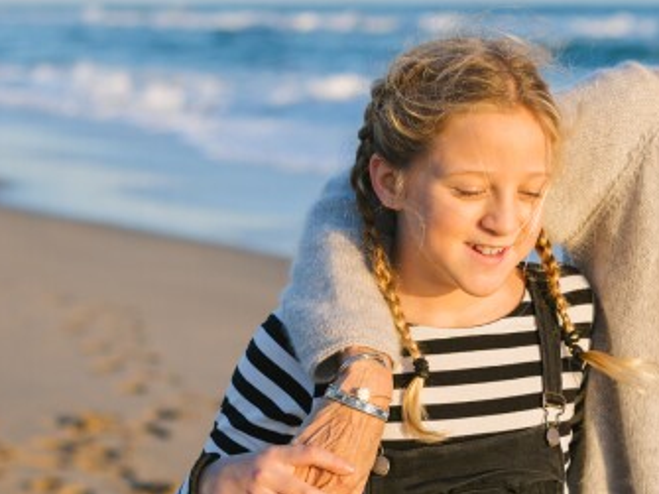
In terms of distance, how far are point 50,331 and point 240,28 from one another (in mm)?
39219

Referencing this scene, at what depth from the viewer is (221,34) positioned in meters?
41.9

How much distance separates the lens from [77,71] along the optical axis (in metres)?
29.0

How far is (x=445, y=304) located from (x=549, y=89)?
12.3 inches

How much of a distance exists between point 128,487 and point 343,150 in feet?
10.6

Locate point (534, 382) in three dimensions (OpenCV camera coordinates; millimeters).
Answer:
(268, 178, 2116)

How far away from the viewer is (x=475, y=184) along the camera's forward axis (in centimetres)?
201

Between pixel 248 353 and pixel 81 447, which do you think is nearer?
pixel 248 353

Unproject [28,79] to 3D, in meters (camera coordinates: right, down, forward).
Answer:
(-5.03, -2.80, 27.90)

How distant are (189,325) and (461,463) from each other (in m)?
5.85

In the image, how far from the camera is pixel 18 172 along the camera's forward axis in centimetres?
1404

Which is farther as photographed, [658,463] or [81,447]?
[81,447]

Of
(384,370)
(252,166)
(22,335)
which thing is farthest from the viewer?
(252,166)

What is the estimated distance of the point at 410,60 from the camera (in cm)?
207

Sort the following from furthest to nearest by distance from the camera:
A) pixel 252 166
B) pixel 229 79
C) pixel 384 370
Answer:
1. pixel 229 79
2. pixel 252 166
3. pixel 384 370

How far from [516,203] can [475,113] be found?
0.13m

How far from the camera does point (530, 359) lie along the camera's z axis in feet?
6.95

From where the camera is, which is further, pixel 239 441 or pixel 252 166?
pixel 252 166

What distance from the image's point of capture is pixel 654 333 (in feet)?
7.08

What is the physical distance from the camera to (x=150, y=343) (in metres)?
7.52

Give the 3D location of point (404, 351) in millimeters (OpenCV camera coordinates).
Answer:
(94, 132, 2047)

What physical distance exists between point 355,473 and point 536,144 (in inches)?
19.5

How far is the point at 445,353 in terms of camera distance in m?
2.07
